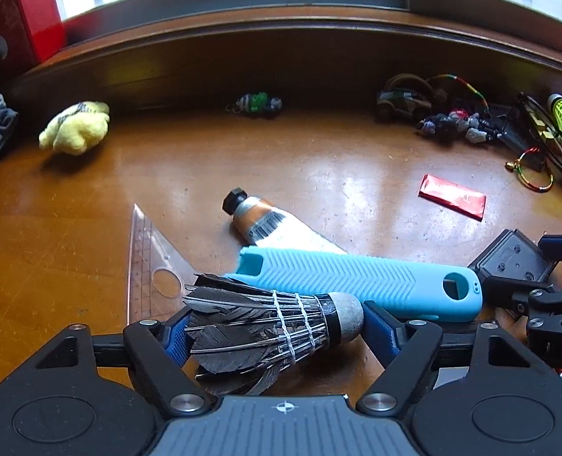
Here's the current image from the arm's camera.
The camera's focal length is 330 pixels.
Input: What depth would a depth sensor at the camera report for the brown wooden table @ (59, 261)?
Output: Approximately 21.4cm.
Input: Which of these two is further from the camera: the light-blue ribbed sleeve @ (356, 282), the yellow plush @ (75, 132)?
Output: The yellow plush sits farther back.
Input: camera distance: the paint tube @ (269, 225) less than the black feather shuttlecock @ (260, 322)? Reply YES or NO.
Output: NO
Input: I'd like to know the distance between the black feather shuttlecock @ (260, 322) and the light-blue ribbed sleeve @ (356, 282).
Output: I'd say 6.5cm.
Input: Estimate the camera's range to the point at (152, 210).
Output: Roughly 24.3cm from the viewpoint.
